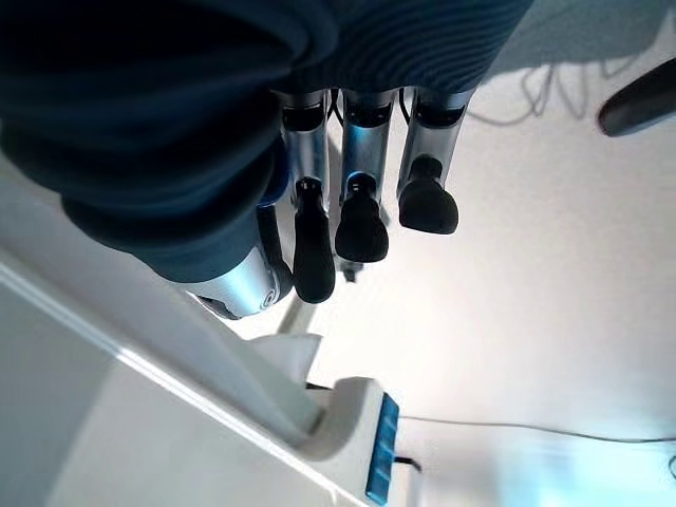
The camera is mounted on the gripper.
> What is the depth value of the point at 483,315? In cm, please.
The camera is 78.8 cm from the point at 483,315.
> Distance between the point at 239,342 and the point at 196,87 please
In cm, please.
Around 22.8 cm.
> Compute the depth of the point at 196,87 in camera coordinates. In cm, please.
It's roughly 4.9 cm from the lens.
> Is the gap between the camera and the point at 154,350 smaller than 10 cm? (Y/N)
N
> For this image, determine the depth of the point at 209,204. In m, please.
About 0.060 m.
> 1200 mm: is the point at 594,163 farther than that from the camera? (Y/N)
N
